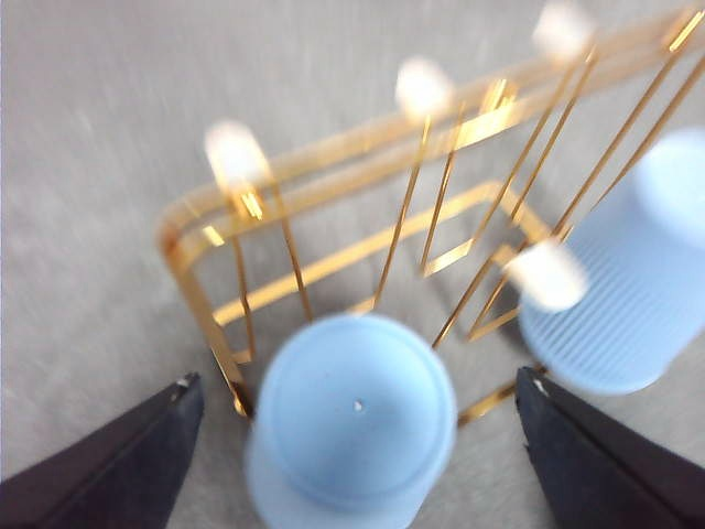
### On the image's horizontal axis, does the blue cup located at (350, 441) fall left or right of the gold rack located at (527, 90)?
Left.

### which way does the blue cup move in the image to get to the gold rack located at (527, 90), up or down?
Up.

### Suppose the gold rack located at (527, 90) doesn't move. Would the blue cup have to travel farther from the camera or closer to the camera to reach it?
Farther.

